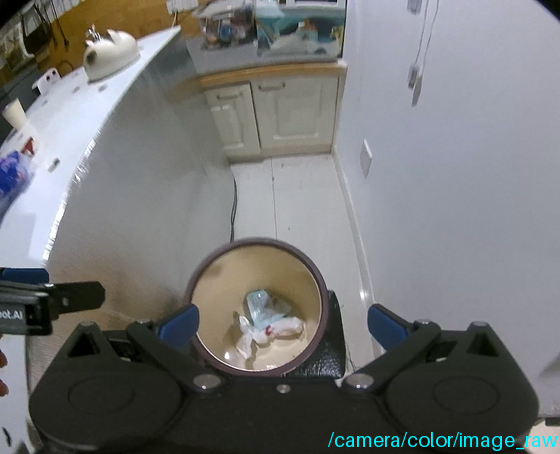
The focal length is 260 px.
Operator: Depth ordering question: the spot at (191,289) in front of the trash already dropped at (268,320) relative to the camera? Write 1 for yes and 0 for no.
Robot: 1
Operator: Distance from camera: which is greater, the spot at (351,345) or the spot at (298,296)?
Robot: spot at (351,345)
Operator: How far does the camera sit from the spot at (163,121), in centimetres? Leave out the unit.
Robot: 51.9
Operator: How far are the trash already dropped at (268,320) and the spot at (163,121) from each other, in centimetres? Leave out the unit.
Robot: 54.2
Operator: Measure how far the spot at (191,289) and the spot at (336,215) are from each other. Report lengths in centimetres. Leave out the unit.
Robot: 78.0
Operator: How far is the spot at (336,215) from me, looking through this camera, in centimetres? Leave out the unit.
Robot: 108.7
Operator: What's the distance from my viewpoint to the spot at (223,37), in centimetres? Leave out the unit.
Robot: 83.6
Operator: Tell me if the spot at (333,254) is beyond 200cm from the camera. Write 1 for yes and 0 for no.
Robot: 0
